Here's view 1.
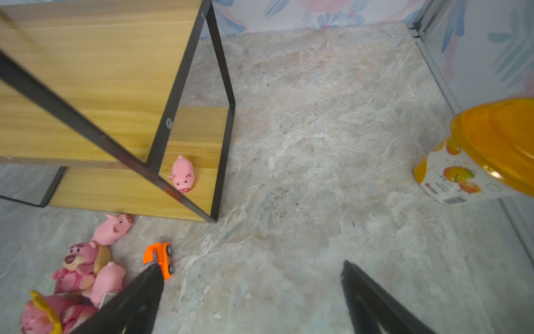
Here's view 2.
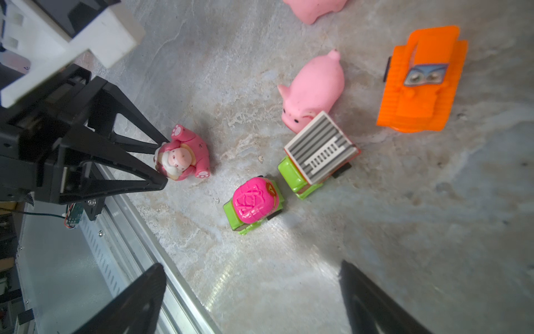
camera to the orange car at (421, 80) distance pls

86 mm.

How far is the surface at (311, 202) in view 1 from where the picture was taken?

274 mm.

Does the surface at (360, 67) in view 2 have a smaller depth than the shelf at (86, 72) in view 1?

Yep.

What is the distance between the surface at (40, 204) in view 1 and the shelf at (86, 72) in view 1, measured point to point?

274 mm.

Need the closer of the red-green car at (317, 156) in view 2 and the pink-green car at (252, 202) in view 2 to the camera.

The red-green car.

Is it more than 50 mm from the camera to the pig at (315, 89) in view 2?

Yep.

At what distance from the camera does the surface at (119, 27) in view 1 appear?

187 mm.

